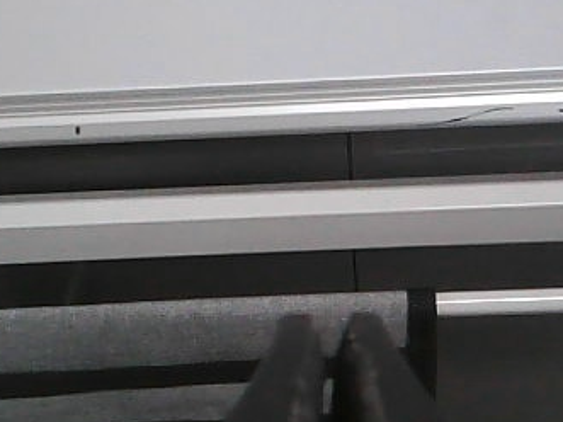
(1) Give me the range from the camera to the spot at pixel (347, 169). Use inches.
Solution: 12.5 in.
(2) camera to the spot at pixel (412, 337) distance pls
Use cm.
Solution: 36.5 cm.
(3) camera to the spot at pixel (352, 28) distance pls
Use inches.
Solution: 10.6 in.
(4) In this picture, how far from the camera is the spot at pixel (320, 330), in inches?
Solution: 4.2 in.
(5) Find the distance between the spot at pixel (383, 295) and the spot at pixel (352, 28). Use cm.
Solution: 12.8 cm.
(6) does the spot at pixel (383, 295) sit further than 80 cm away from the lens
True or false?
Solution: False.
